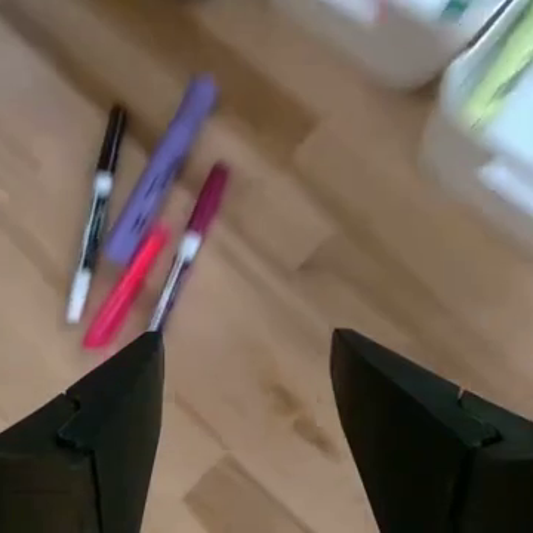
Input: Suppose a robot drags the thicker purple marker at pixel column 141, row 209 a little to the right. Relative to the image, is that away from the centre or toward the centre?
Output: Toward the centre
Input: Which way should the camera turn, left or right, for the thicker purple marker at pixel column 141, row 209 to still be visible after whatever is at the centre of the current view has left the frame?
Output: Left
